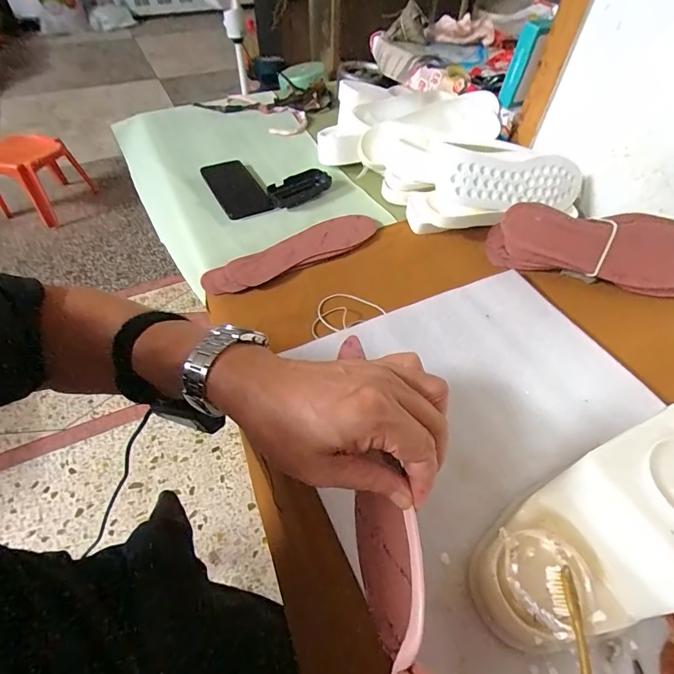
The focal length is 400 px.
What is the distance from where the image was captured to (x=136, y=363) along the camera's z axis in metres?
0.289

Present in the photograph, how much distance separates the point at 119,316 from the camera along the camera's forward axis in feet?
1.017

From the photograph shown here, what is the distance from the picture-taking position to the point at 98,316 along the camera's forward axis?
30.8cm

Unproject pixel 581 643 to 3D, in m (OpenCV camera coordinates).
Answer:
(0.161, 0.201, 0.264)

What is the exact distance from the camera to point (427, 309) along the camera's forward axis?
0.508 metres

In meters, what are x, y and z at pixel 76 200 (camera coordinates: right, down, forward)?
(-1.240, -0.650, 1.906)

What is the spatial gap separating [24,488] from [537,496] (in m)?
1.245

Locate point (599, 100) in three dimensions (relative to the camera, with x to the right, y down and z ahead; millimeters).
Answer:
(390, -352, 598)

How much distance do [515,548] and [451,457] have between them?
0.340 feet

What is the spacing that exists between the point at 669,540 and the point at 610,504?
0.112 ft

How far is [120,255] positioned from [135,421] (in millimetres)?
790

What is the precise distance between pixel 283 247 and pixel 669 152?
1.779 ft

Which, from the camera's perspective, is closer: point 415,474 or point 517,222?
point 415,474

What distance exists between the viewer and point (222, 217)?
647mm

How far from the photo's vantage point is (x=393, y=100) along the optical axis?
2.495ft

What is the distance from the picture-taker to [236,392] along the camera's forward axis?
0.825ft

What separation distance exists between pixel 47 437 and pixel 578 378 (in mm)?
1305

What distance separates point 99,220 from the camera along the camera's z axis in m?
1.771

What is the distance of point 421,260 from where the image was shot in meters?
0.595

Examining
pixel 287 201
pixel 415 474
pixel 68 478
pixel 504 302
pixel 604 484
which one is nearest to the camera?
pixel 415 474

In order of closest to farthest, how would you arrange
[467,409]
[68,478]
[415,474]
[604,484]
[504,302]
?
[415,474], [604,484], [467,409], [504,302], [68,478]

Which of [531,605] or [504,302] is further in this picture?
[504,302]

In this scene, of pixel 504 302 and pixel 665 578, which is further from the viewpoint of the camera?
pixel 504 302
